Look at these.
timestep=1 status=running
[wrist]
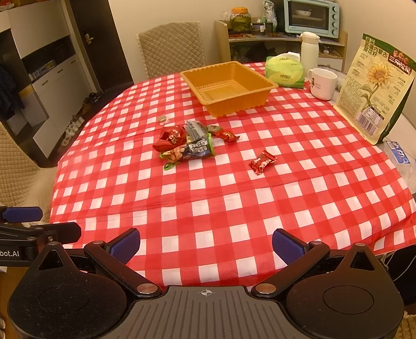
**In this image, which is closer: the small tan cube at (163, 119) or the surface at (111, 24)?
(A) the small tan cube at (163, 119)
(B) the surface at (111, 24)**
A

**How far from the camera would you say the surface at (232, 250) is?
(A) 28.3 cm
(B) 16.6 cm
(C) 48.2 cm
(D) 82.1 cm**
A

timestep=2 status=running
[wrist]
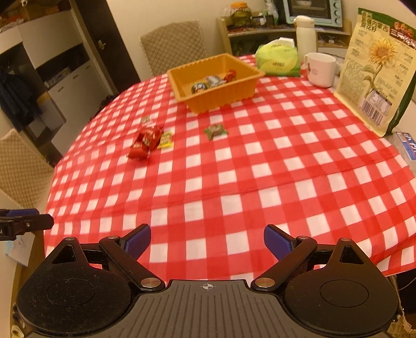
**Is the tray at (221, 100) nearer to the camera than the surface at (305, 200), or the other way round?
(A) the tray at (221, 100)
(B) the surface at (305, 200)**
B

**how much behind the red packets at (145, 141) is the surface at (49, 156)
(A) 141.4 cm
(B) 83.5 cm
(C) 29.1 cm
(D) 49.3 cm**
A

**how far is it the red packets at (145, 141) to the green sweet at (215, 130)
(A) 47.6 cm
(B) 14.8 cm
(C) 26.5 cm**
B

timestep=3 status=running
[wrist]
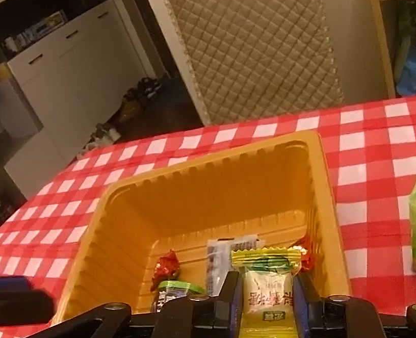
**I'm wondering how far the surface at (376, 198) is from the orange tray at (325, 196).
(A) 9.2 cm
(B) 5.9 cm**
A

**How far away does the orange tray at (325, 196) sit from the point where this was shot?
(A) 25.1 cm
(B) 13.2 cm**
A

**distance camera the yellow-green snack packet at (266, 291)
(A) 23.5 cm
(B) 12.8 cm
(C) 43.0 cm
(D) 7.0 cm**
B

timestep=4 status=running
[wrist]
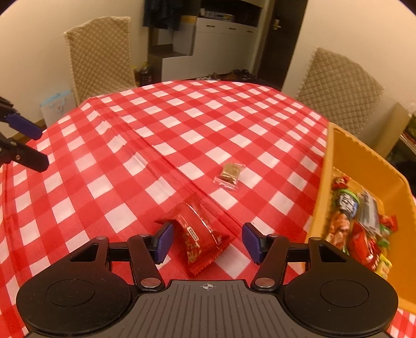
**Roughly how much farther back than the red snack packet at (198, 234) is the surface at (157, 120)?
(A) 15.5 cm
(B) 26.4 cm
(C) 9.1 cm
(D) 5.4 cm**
A

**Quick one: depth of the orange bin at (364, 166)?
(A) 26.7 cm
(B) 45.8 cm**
A

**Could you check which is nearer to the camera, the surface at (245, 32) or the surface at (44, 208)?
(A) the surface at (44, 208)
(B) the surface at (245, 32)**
A

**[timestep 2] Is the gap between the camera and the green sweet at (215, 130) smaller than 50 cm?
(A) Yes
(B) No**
A

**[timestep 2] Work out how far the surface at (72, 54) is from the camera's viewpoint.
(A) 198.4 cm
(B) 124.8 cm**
A

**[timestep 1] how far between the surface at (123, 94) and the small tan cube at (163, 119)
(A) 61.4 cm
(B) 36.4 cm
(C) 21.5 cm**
B

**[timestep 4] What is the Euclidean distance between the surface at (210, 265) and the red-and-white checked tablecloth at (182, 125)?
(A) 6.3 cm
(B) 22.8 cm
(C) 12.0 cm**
B

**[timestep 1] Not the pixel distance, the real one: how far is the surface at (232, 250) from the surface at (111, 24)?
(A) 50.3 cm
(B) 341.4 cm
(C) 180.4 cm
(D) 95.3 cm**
B

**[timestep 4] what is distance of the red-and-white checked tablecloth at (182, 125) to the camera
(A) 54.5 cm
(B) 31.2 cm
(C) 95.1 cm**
B

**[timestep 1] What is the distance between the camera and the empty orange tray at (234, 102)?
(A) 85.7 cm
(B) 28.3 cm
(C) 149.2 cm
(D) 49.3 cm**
D

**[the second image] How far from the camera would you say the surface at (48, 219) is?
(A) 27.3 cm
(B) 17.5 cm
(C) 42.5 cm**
B

